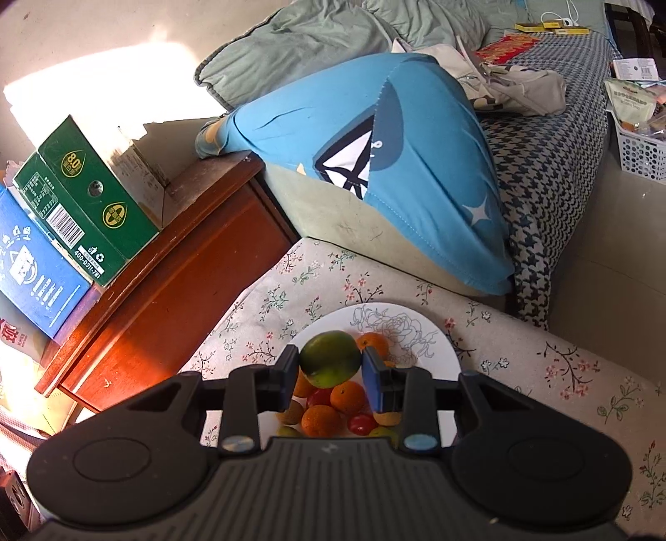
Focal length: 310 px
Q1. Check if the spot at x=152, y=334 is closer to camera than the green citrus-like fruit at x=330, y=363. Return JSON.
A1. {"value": false}

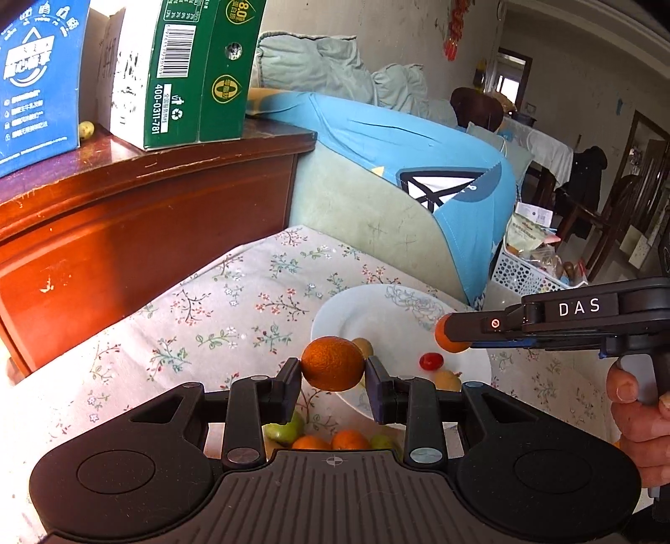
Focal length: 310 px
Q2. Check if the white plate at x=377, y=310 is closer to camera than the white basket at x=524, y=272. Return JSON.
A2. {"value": true}

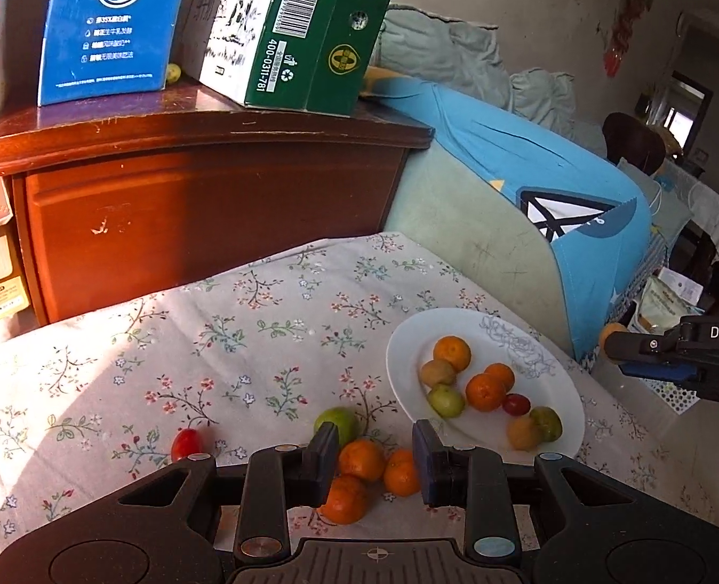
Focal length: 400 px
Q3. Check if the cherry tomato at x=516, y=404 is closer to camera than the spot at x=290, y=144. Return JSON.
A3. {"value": true}

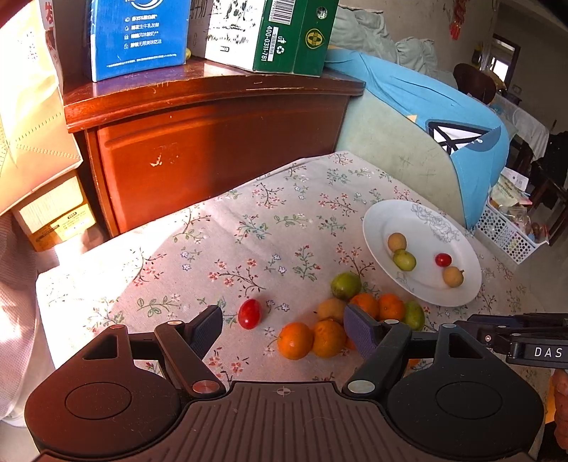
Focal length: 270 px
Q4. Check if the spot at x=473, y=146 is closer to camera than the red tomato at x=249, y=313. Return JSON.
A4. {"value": false}

